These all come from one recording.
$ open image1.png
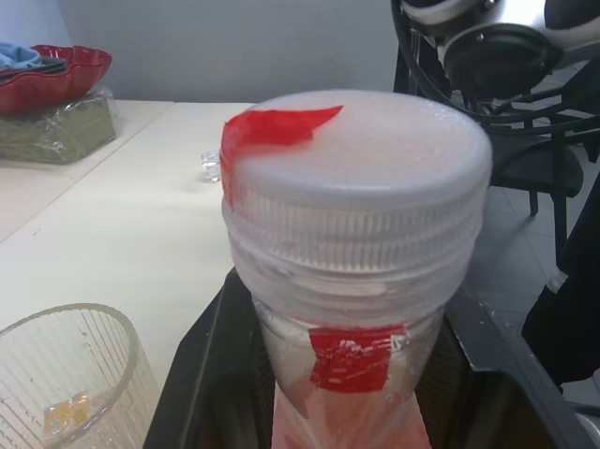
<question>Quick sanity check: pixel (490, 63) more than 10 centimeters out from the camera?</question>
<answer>yep</answer>
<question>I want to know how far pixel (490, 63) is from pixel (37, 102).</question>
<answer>48.6 centimeters</answer>
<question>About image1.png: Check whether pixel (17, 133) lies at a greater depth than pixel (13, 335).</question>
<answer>yep</answer>
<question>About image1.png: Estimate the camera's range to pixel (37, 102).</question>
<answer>43.9 centimeters</answer>
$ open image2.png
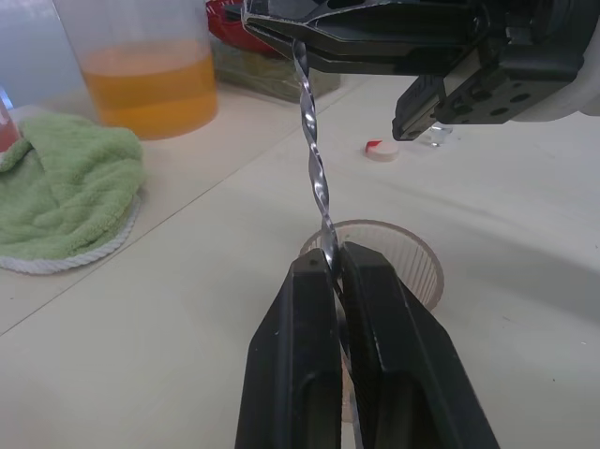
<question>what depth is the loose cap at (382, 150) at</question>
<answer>41.2 centimeters</answer>
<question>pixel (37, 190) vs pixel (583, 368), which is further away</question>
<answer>pixel (37, 190)</answer>
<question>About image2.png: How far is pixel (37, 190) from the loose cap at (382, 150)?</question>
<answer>33.4 centimeters</answer>
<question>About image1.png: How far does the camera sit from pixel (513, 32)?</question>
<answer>21.6 centimeters</answer>
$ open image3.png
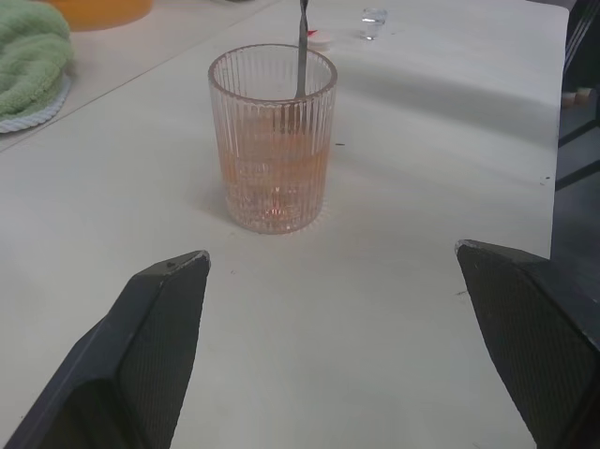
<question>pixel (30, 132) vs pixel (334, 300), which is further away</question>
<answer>pixel (30, 132)</answer>
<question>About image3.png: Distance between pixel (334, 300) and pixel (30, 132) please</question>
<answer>29.3 centimeters</answer>
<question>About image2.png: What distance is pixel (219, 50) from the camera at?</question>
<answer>55.2 centimeters</answer>
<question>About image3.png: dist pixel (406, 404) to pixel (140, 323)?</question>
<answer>14.3 centimeters</answer>
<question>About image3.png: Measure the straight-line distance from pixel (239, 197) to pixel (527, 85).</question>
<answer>35.0 centimeters</answer>
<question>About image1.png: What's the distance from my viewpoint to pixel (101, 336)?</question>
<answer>16.2 centimeters</answer>
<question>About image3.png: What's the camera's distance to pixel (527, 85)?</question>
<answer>38.9 centimeters</answer>
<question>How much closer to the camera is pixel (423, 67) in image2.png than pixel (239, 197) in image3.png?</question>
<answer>9.9 centimeters</answer>
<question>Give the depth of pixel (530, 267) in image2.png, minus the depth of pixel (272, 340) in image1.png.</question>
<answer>22.9 centimeters</answer>
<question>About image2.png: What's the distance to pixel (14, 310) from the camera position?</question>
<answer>27.4 centimeters</answer>
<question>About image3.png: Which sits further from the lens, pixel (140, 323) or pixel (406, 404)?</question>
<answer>pixel (406, 404)</answer>
